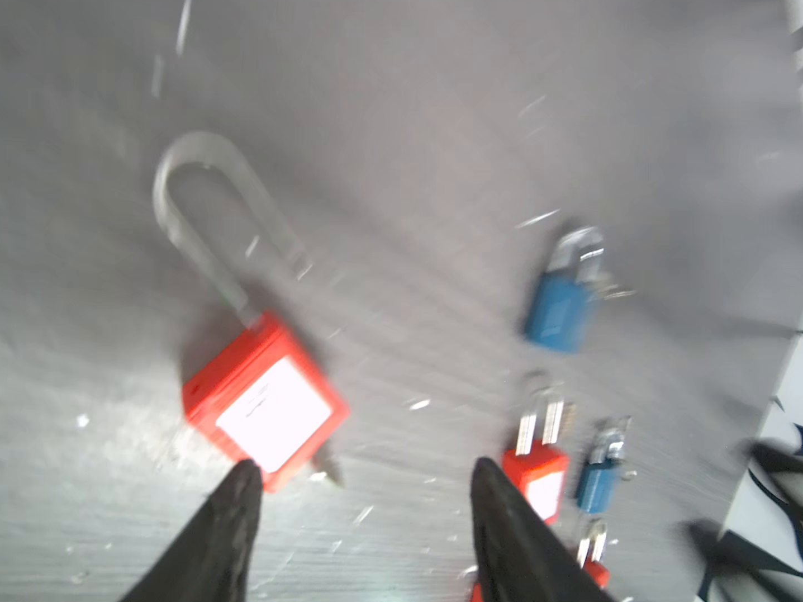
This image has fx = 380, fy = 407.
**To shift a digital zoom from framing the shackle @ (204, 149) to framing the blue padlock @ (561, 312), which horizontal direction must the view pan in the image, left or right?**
Right.

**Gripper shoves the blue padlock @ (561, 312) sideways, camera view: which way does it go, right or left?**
Right.

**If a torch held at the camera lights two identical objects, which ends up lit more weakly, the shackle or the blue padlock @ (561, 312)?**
The blue padlock.

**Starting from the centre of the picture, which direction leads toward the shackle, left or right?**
Left.

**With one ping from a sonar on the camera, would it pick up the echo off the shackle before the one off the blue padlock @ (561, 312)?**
Yes.

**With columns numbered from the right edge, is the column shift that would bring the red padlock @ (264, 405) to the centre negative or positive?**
Negative.

